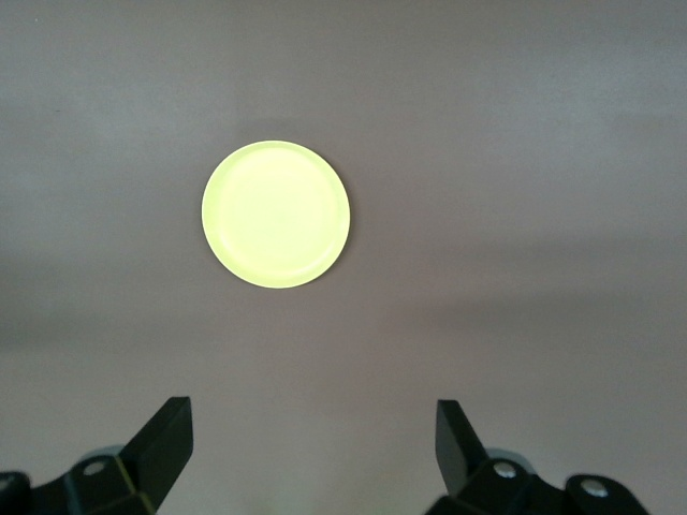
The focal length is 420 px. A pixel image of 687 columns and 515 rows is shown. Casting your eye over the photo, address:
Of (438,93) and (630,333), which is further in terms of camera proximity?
(630,333)

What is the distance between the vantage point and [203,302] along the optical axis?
559mm

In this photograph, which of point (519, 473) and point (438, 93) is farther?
point (438, 93)

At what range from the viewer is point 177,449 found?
0.137 metres

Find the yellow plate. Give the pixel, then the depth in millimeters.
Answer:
[276,227], 531 millimeters

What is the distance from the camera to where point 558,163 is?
0.517 m

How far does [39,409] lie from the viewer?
59.5 cm

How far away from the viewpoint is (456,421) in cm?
12.8

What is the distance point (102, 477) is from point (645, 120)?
0.630m

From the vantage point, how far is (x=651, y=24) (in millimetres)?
483

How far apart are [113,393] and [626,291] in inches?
28.55

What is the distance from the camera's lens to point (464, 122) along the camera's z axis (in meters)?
0.508

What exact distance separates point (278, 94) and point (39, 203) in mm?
340

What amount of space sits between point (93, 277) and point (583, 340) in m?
0.670

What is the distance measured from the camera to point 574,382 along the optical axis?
1.905 ft

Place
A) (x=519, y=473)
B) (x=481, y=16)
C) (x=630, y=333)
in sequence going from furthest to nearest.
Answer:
(x=630, y=333)
(x=481, y=16)
(x=519, y=473)

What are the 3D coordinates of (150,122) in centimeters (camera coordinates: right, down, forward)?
(-24.1, -16.8, 50.9)

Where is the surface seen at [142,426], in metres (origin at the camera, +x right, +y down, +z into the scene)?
(-0.297, 0.244, 0.600)
